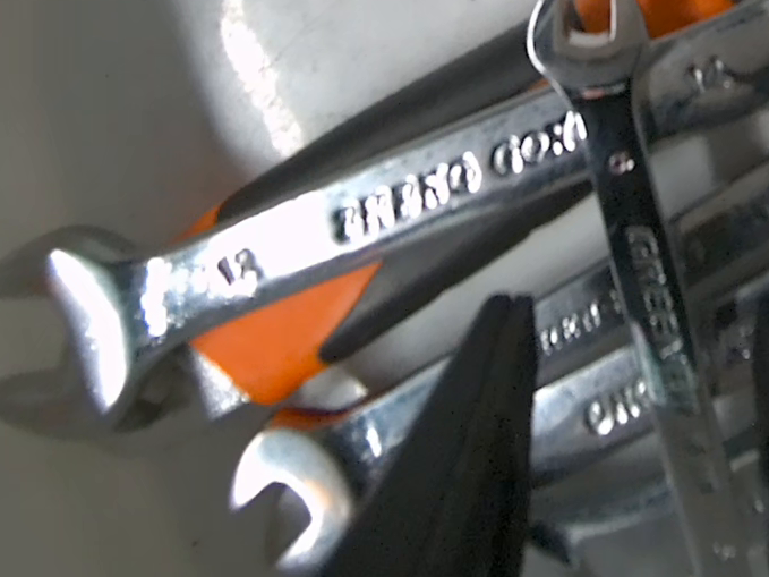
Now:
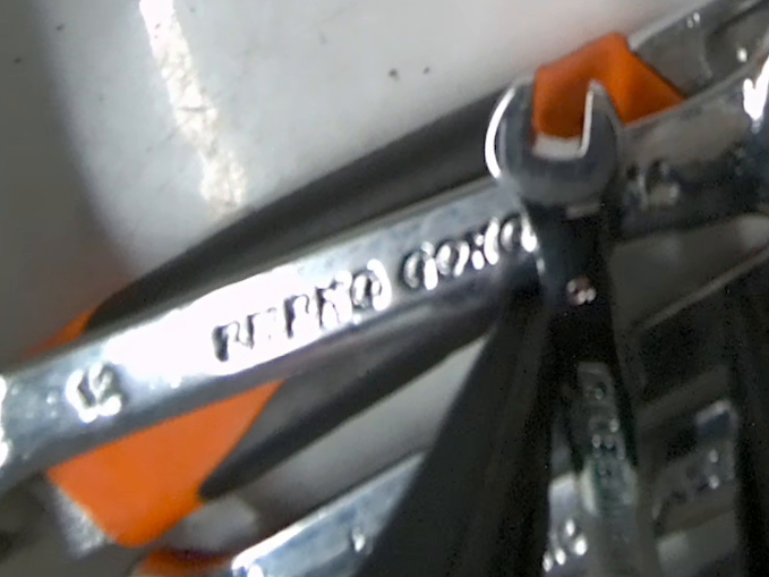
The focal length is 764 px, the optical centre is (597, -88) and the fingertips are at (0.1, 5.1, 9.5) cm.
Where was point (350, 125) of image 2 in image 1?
[433, 41]
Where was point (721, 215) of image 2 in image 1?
out of view
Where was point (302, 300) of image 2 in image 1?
[407, 187]
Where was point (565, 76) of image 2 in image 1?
out of view
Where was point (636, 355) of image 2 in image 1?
[692, 232]
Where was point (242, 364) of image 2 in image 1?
[358, 243]
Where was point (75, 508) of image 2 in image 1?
[214, 373]
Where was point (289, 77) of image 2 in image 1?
[378, 1]
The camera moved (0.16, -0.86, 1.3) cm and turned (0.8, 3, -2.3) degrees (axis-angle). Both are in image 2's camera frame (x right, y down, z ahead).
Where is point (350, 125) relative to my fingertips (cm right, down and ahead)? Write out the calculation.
In image 1: (433, 41)
Lens distortion: small
With the camera's turn undone = (433, 41) rotated by (-0.8, -3, 2.3) degrees = (385, 46)
Parallax in y = 46 - 125 = -79 px
Pixels from centre = 46 - (-88) = 134 px
Depth = (focal length * move down - pixels from centre * move ahead) / parallax = (764 * (-0.86) - 134 * 1.3) / (-79) = (-657.04 - 174.2) / (-79) = -831.24 / (-79) = 10.5 cm
Right of the camera ≈ -3.4 cm
Down from the camera ≈ 2.7 cm
From the fingertips = (right, down, depth) - fingertips = (-3.4, 2.7, 10.5) - (0.1, 5.1, 9.5) = (-3.5, -2.4, 1.0) cm
If I closed now, would that point be between the fingertips? no
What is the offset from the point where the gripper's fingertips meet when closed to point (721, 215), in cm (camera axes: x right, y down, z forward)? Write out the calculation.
In image 1: out of view, so can't triangulate
Depth ≈ 9.5 cm
Right of the camera ≈ 1.5 cm
Down from the camera ≈ 3.5 cm
From the fingertips = (right, down, depth) - fingertips = (1.5, 3.5, 9.5) - (0.1, 5.1, 9.5) = (1.4, -1.6, 0.0) cm
If I closed now, would that point be between the fingertips? maybe
